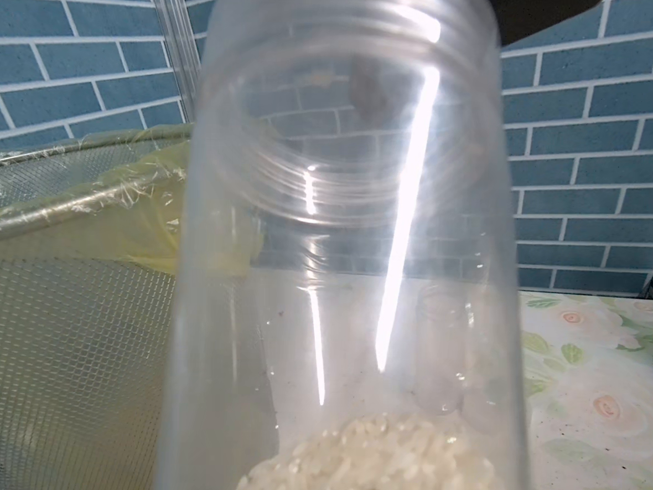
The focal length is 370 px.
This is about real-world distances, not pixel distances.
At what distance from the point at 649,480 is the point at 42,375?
458 millimetres

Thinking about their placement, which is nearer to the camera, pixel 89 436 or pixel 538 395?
pixel 89 436

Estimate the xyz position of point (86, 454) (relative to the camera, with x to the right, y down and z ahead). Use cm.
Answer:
(-14.7, 12.1, 22.0)

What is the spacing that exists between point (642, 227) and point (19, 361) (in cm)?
70.5

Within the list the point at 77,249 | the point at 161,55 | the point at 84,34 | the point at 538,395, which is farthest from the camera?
the point at 161,55

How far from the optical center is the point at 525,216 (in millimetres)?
583

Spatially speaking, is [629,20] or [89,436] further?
[629,20]

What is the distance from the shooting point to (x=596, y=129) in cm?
51.0

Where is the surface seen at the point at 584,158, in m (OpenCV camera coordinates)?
(0.361, -0.110, 0.527)

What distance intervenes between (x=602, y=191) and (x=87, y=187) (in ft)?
2.035

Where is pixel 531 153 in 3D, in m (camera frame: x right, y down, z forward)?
(0.298, -0.120, 0.549)

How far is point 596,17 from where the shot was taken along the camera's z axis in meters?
0.472

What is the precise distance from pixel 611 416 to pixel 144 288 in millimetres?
440

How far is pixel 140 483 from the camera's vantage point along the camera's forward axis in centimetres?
24.0

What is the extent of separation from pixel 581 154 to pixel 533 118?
82 mm

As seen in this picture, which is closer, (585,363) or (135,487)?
(135,487)

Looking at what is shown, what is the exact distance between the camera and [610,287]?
0.576 m

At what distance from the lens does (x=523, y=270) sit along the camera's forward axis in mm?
616

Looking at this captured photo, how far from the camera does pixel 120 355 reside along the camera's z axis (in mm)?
207

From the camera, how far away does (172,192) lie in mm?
190

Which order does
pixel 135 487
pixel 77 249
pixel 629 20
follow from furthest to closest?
pixel 629 20 → pixel 135 487 → pixel 77 249

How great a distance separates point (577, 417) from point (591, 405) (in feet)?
0.085

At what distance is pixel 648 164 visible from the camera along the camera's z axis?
50.1 centimetres
